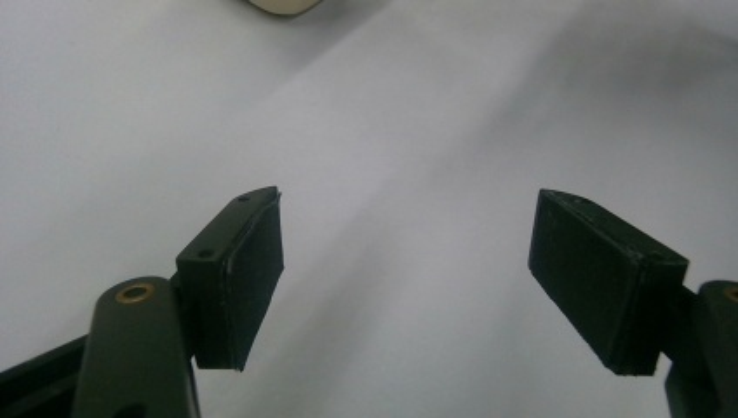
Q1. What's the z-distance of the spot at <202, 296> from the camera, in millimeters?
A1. 70 millimeters

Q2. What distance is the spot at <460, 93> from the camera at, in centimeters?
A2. 23 centimeters

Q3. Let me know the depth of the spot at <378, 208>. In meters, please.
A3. 0.18 meters

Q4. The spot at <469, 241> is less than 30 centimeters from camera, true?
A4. Yes

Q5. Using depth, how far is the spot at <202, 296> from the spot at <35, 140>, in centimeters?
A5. 17 centimeters

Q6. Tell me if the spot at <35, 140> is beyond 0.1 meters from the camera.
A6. Yes

